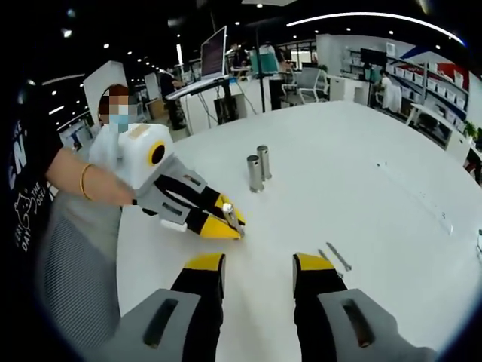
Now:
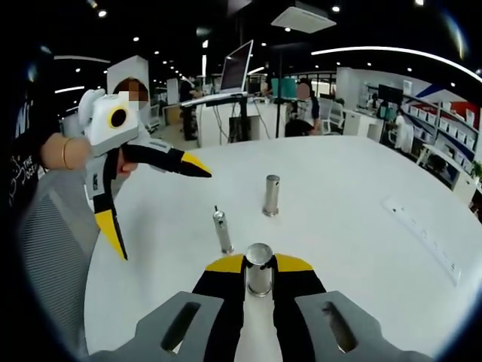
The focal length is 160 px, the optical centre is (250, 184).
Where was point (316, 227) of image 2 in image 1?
[307, 187]
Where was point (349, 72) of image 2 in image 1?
[329, 39]
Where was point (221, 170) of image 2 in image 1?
[216, 152]
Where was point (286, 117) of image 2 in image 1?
[270, 90]
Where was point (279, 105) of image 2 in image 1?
[261, 80]
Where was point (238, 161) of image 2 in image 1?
[230, 141]
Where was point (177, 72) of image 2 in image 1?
[153, 67]
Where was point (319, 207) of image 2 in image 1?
[308, 169]
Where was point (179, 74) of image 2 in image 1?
[156, 68]
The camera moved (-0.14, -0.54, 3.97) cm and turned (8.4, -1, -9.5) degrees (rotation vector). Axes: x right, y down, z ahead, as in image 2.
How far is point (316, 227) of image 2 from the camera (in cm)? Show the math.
Match in image 1: (307, 187)
Lens distortion: too large to triangulate
Depth ≈ 22.6 cm
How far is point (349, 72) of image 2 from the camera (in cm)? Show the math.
Match in image 1: (329, 39)
Lens distortion: too large to triangulate
Depth ≈ 370.3 cm
